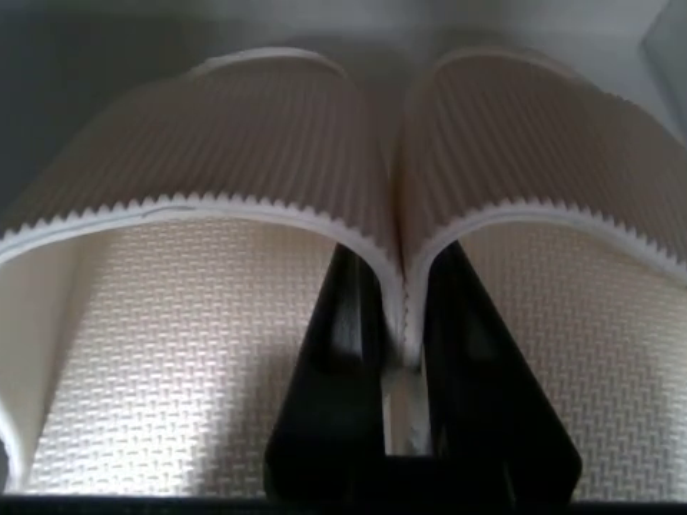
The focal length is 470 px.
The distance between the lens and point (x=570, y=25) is 9.5 in.
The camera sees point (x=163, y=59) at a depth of 9.2 in.
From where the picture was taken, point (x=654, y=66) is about 9.3 in away.
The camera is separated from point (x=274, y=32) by 9.6 in.
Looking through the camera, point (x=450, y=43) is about 9.7 in away.
